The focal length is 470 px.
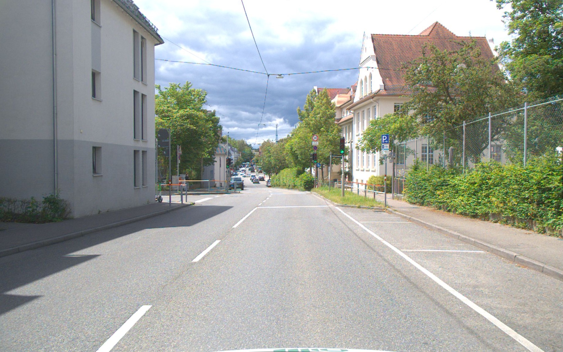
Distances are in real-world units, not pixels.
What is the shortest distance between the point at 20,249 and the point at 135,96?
49.3 feet

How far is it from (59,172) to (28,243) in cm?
655

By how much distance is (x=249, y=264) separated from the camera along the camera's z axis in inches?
331

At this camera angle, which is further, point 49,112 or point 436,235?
point 49,112

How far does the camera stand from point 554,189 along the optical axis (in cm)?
1142

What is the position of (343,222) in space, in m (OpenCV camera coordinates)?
(1.97, 1.63, 16.32)

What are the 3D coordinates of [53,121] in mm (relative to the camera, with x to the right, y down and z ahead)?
(-8268, -1751, 16807)

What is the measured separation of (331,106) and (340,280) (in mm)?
71254

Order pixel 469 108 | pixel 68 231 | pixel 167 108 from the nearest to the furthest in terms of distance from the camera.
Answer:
pixel 68 231
pixel 469 108
pixel 167 108

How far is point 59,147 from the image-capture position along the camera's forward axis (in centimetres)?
1682

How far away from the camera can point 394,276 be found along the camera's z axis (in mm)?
7399

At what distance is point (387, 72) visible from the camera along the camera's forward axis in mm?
50264

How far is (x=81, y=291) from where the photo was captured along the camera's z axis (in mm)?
6457

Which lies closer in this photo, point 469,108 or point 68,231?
point 68,231

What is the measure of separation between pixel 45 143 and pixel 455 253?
1420 centimetres

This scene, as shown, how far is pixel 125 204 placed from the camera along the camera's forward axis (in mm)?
21875

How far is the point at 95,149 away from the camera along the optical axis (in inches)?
756

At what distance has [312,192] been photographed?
39869 mm

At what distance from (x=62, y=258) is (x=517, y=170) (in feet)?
38.2

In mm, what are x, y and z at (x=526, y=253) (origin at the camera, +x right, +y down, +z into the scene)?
(4576, 1454, 9030)

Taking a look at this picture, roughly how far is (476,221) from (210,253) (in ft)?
29.9

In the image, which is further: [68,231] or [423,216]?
[423,216]

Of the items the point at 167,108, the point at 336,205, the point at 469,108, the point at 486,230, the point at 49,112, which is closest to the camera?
the point at 486,230
